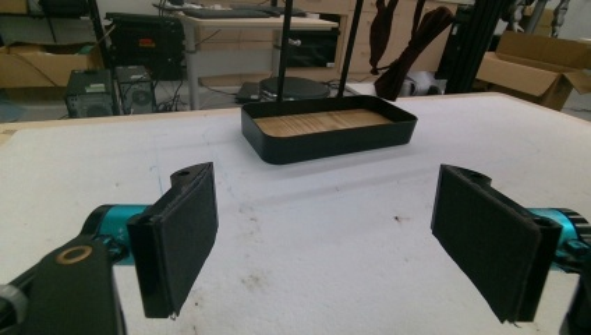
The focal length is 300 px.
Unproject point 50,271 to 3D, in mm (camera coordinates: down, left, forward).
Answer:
(19, 45, 55)

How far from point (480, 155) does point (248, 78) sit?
243.5 centimetres

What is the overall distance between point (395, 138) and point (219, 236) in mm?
240

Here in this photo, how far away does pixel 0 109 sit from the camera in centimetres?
185.4

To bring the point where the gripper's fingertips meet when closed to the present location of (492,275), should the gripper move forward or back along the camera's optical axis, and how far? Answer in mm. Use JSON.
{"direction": "back", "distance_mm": 42}

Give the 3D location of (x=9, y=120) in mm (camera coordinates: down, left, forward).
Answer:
(-269, 1646, 1726)

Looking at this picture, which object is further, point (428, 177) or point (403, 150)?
point (403, 150)

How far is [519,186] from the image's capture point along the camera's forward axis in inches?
12.27

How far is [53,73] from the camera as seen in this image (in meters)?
1.960

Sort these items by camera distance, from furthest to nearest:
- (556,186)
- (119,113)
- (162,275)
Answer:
(119,113) → (556,186) → (162,275)

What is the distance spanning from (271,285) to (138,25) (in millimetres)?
2705

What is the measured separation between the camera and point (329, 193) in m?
0.271

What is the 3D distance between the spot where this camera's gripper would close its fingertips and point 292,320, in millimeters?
93

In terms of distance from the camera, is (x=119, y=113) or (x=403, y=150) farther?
(x=119, y=113)

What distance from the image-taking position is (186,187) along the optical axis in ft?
0.264

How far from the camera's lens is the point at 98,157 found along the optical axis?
29.1 centimetres

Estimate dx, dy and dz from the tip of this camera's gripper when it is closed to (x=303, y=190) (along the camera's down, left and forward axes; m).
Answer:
(0.013, 0.003, 0.158)

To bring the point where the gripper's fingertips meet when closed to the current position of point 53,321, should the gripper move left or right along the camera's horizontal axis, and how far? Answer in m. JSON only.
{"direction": "left", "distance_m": 0.045}

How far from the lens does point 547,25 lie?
2352mm

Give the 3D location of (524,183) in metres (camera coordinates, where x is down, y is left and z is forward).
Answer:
(0.017, -0.241, 0.316)

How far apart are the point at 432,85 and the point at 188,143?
2414mm

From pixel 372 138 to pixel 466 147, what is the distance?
0.137 m

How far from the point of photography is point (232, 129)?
370mm

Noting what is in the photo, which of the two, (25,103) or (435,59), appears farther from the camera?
(435,59)

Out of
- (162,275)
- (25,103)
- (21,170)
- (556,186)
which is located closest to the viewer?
(162,275)

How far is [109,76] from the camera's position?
144.1cm

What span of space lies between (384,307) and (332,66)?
276.0 cm
